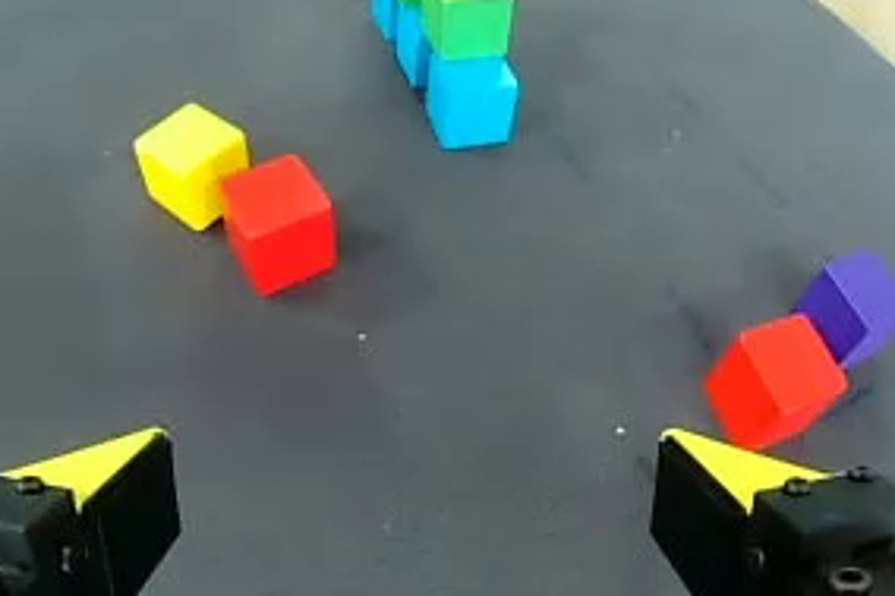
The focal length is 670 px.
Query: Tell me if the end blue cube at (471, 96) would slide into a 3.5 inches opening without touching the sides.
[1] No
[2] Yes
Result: 2
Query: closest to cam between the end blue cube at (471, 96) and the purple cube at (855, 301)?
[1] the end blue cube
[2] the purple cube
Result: 2
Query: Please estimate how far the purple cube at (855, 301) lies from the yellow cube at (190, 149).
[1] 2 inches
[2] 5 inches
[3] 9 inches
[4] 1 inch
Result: 3
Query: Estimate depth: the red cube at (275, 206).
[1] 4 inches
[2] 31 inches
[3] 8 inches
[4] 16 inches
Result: 3
